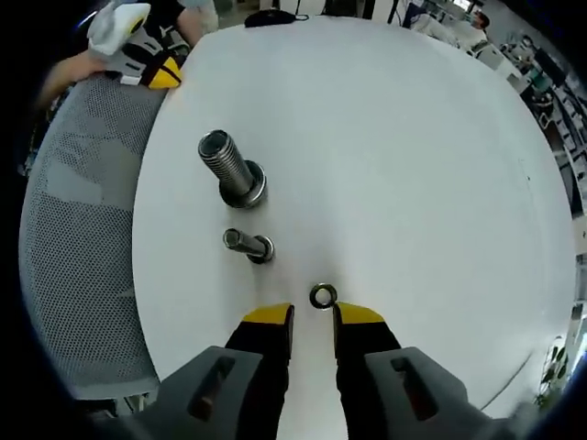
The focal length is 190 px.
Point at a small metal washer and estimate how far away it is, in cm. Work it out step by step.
Location: (321, 286)
Opposite edges: (309, 296), (337, 296)
Apparent span = 337 - 309 = 28 px
Actual span ≈ 2.0 cm
Distance = focal length · actual span / apparent span = 190 · 2.0 / 28 = 13.6 cm
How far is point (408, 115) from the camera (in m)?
0.175
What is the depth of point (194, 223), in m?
0.142
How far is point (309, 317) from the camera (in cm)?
12.5
